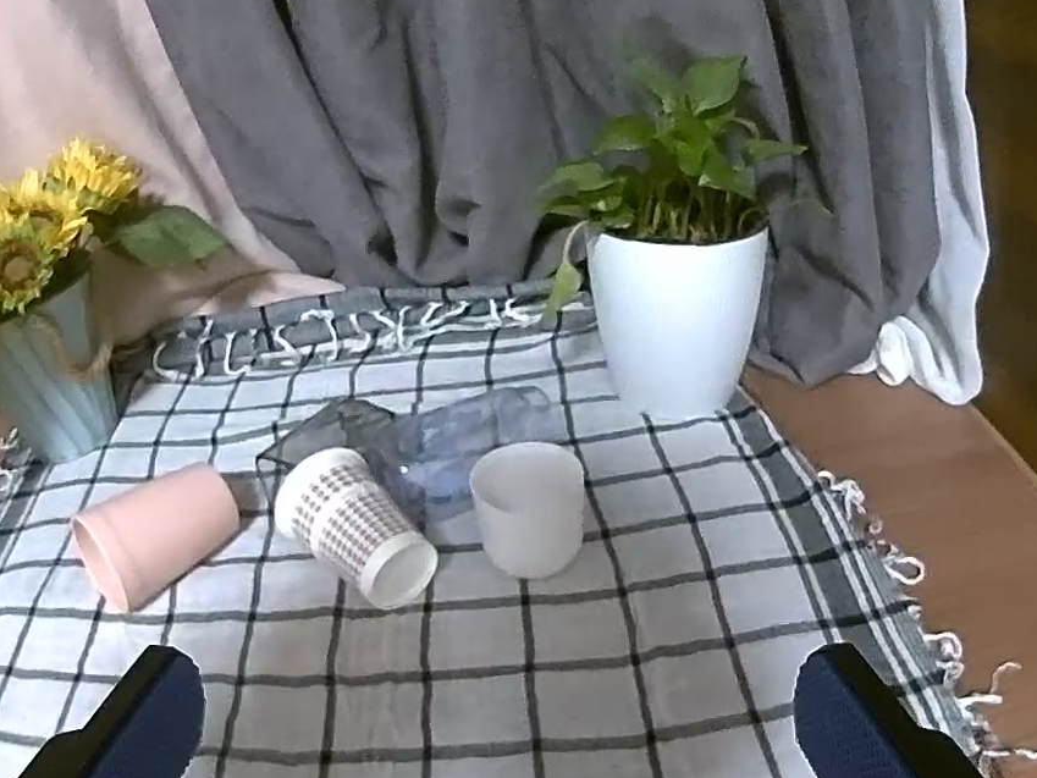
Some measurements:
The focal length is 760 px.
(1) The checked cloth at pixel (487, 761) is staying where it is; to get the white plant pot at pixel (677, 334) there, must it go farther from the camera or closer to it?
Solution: Closer
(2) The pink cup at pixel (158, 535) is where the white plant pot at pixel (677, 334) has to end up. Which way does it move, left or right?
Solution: Left
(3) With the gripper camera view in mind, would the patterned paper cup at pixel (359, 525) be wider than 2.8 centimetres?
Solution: Yes
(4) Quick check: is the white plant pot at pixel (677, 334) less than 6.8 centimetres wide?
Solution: No
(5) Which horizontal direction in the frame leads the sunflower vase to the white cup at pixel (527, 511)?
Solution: Right
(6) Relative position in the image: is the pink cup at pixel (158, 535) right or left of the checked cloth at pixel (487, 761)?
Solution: Left
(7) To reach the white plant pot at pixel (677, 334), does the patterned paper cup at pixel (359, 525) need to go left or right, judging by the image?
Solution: Right
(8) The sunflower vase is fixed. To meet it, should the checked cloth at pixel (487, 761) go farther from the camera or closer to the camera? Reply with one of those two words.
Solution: Farther
